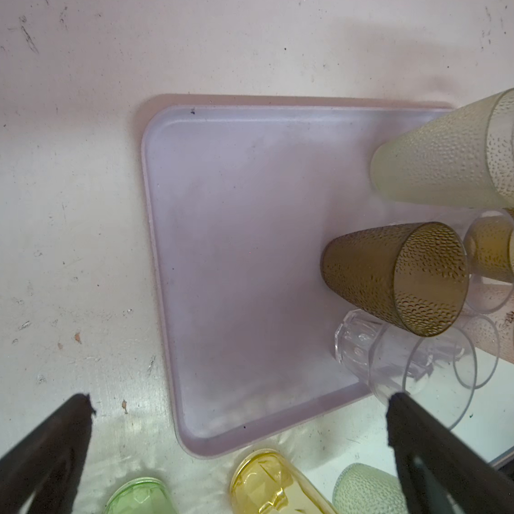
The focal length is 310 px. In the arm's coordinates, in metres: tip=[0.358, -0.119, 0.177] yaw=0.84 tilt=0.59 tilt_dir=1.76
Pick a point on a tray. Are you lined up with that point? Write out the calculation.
Tray: at (258, 187)
Where the gripper would land: (163, 308)
Error right in the image ≈ 0.083 m
Error up in the image ≈ 0.093 m
Image right, in the arm's axes = (cos(yaw), sin(yaw)) = (cos(0.84), sin(0.84)) = (0.667, 0.745)
Image up, in the arm's axes = (-sin(yaw), cos(yaw)) = (-0.745, 0.667)
Move = error right · image right + error up · image up = 0.083 · (0.667, 0.745) + 0.093 · (-0.745, 0.667) = (-0.014, 0.124) m
Target = tip + move = (0.358, -0.119) + (-0.014, 0.124) = (0.344, 0.005) m
Distance to move = √((-0.014)² + 0.124²) = 0.125 m
Lined up (within 0.02 m)? 0.125 ≥ 0.02, so no
